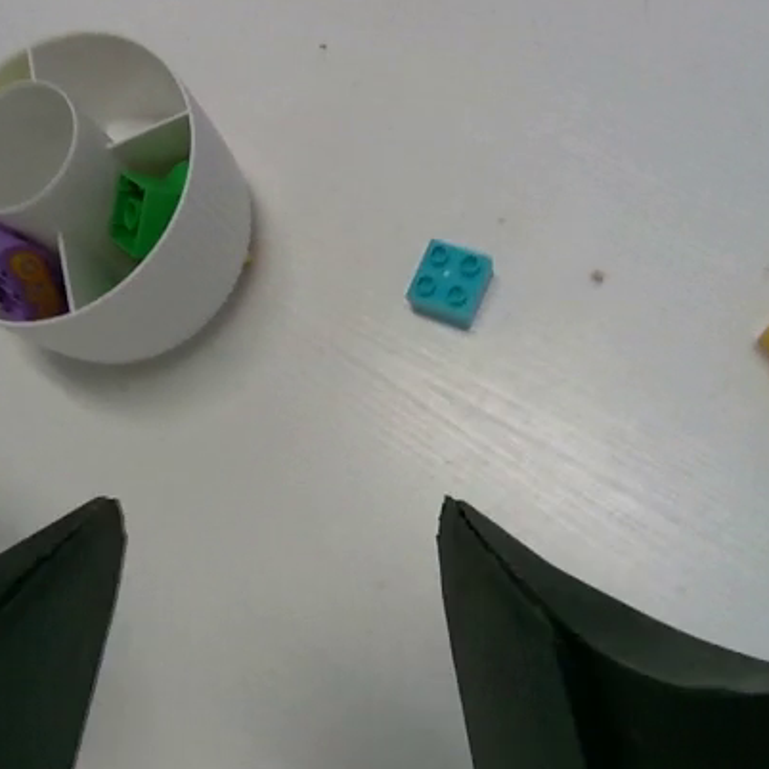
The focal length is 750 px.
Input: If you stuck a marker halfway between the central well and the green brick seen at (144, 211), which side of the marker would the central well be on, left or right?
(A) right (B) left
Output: B
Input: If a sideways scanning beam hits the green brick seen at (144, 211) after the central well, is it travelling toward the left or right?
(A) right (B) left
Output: A
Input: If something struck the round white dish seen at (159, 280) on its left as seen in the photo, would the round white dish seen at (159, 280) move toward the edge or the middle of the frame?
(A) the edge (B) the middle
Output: B
